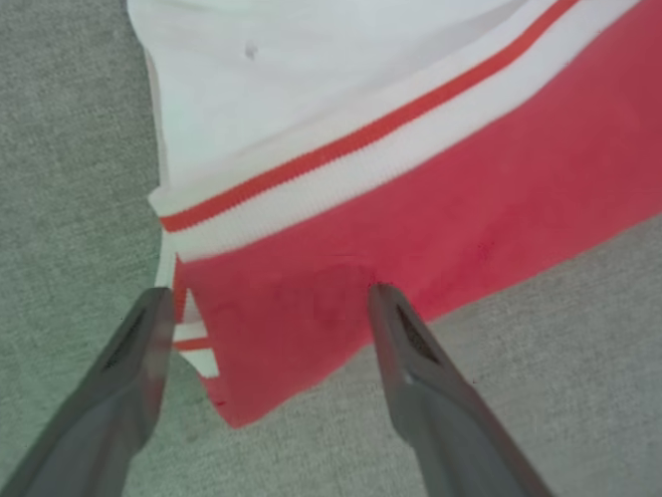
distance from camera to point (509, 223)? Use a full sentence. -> The camera is separated from point (509, 223) by 0.145 meters.
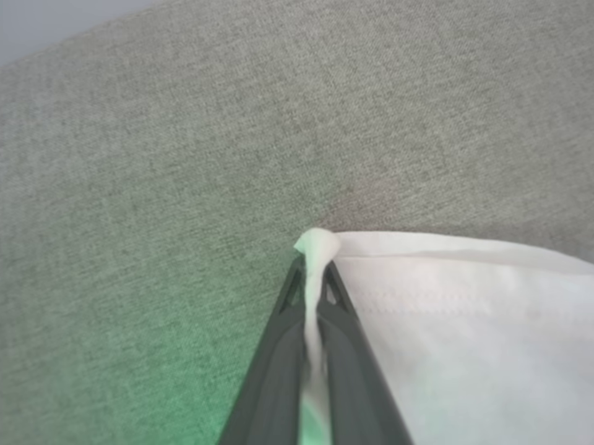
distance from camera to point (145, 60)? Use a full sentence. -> The camera is separated from point (145, 60) by 0.113 meters.
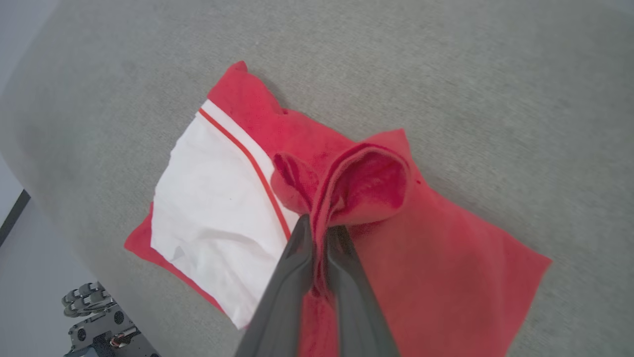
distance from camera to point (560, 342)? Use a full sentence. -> The camera is separated from point (560, 342) by 0.140 meters.
